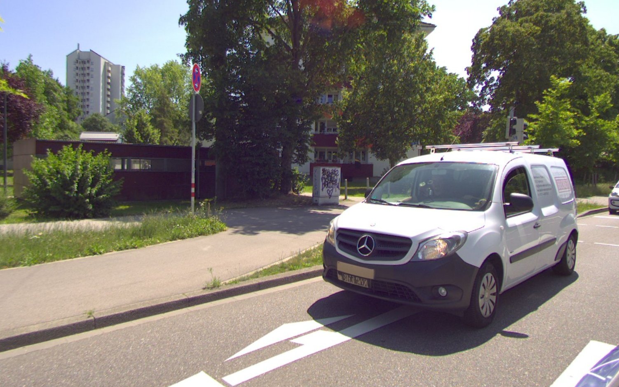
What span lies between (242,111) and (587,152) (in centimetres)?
2418

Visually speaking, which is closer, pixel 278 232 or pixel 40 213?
pixel 278 232

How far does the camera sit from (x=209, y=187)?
18050 mm

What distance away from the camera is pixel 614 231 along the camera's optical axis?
11.2 m

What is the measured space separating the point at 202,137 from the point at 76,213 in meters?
6.99

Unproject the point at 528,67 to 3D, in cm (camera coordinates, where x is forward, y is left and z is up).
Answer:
(2821, -1443, 807)

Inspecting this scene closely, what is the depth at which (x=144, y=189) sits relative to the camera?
1586 cm

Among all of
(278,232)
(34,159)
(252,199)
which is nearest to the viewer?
(278,232)

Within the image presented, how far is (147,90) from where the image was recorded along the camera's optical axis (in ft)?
198

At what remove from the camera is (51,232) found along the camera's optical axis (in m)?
6.59

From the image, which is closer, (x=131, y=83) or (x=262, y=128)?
(x=262, y=128)

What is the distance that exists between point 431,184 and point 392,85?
67.0 feet

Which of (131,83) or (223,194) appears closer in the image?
(223,194)

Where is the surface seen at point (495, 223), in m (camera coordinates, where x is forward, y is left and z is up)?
(4.33, -1.86, -0.29)

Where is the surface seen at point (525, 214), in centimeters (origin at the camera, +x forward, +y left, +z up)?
(498, -246, -22)

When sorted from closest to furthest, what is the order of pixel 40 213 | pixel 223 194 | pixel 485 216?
1. pixel 485 216
2. pixel 40 213
3. pixel 223 194

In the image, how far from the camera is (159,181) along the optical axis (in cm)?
1632

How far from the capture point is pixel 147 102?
61984 millimetres

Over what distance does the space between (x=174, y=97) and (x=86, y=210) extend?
56.1 m

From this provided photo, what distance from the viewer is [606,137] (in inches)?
1097

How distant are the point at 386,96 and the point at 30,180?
71.7 feet

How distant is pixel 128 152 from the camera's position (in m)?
15.3

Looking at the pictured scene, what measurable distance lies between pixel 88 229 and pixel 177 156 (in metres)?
9.94
